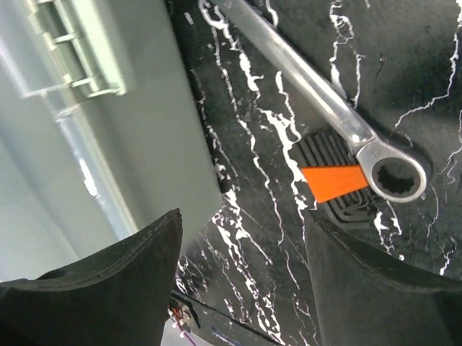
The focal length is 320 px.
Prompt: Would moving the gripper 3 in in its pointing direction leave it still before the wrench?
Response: nope

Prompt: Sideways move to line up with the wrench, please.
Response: 3.8 in to the right

